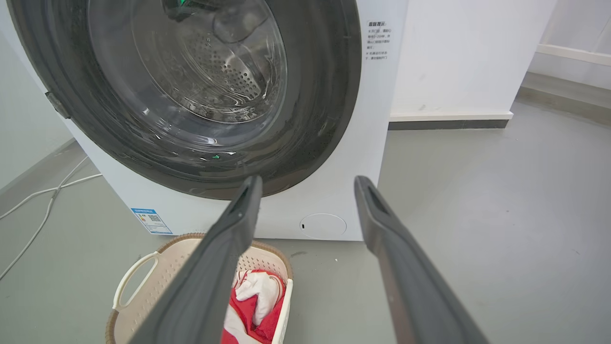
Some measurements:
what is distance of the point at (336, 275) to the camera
Its depth is about 58 centimeters.

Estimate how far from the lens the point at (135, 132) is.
I'd estimate 43 centimeters.

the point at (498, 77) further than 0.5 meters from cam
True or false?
true

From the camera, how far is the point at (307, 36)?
29 centimeters or so.

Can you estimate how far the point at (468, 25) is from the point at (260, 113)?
Around 81 centimeters, point to point.

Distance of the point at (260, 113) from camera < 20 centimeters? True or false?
false

